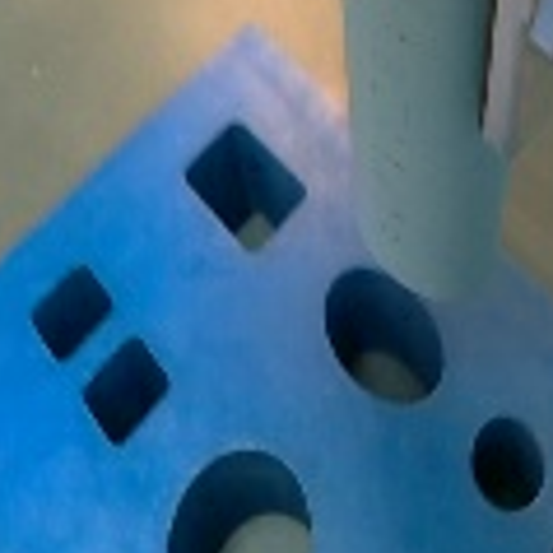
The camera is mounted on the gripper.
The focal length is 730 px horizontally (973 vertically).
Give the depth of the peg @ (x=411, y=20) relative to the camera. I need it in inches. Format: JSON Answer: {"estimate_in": 5.0}
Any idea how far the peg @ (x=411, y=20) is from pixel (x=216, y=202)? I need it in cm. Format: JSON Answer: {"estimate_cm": 19.1}
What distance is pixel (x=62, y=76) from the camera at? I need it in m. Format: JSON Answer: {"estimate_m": 0.388}
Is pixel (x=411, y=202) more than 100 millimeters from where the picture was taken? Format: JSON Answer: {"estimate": true}
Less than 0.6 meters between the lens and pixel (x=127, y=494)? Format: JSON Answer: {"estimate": true}
